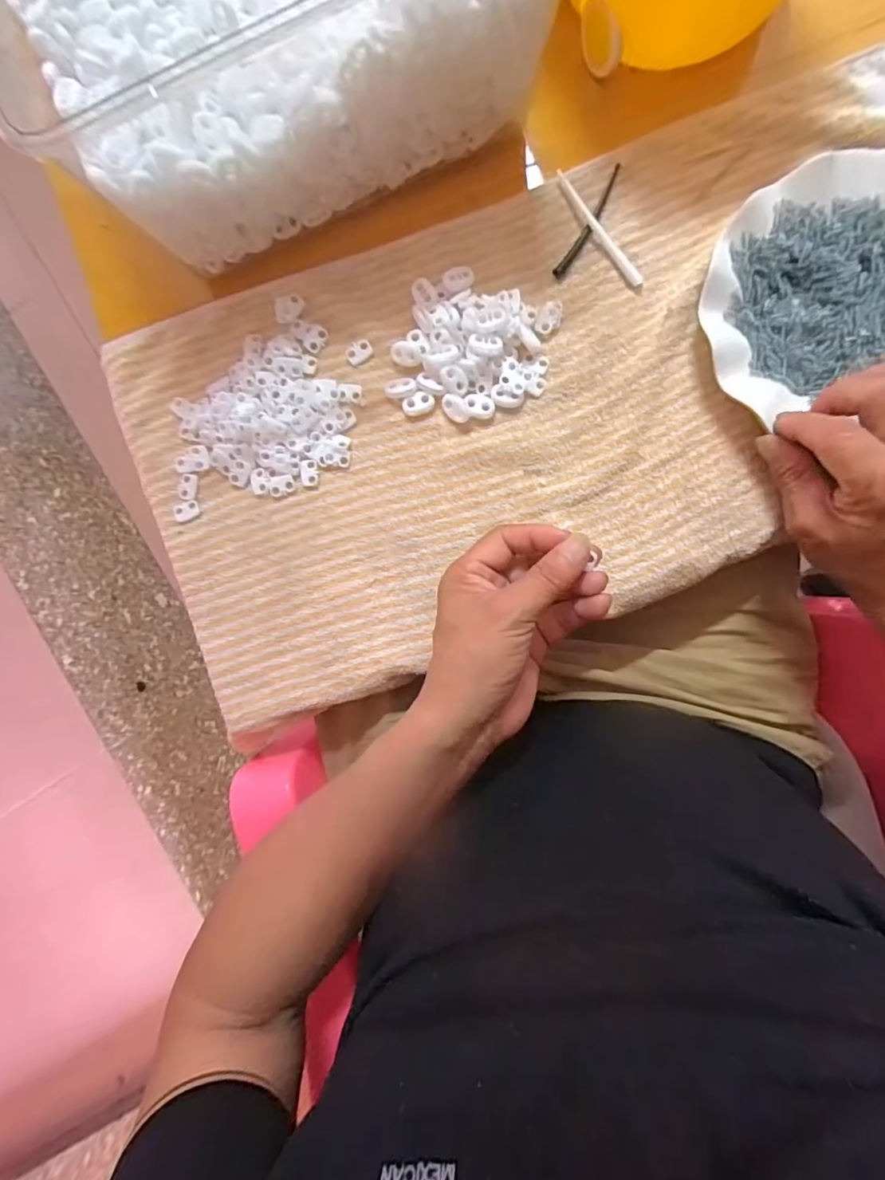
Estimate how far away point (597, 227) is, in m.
0.339
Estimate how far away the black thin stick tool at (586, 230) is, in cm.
34.7
